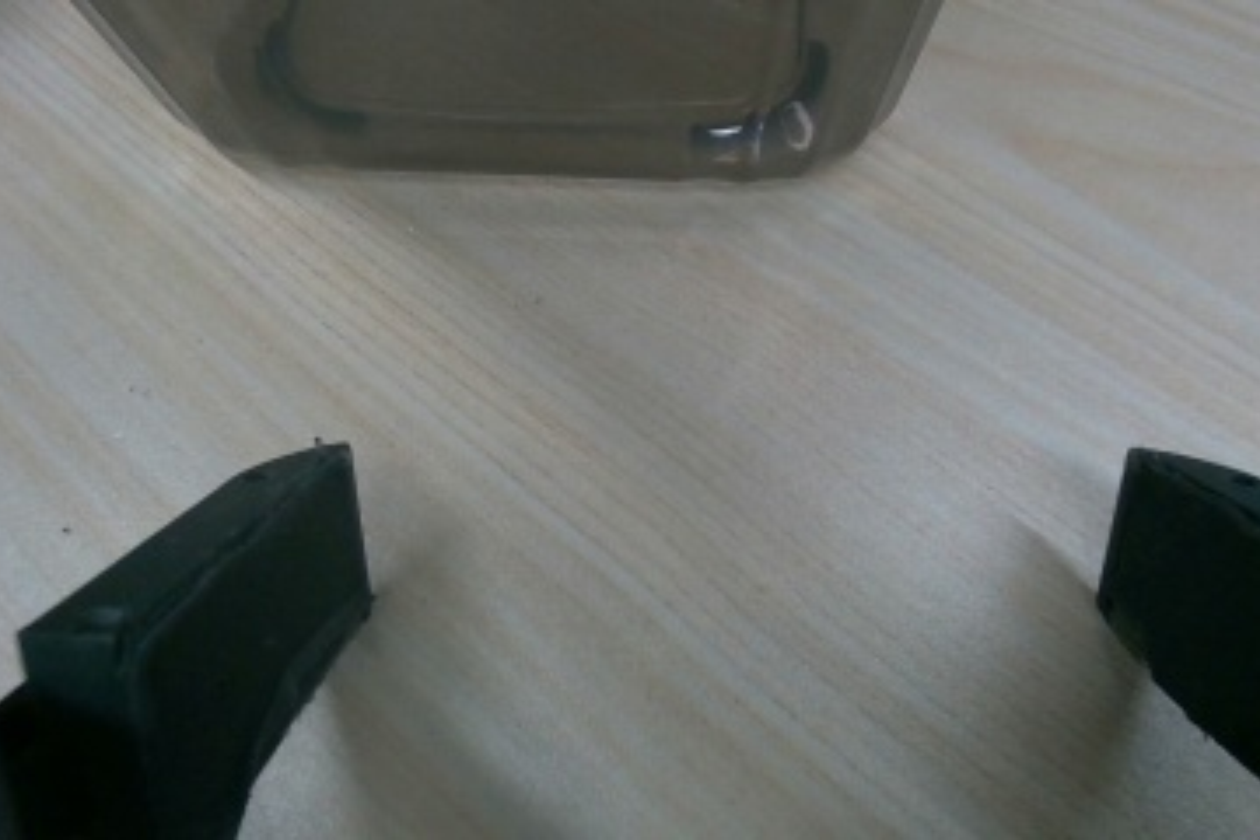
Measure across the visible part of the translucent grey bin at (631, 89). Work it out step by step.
True size ≈ 13.7 cm
Edge pixels: (159, 89), (901, 89)
Size in the image = 901 - 159 = 742 px
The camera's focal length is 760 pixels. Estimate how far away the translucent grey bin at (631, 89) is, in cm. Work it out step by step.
Depth = focal length × true size / size in the image = 760 × 13.7 / 742 = 14.0 cm
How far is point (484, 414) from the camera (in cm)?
11.1
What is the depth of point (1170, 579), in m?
0.07
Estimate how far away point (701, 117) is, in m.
0.14
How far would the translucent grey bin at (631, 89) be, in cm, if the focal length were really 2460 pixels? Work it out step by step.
Depth = focal length × true size / size in the image = 2460 × 13.7 / 742 = 45.4 cm
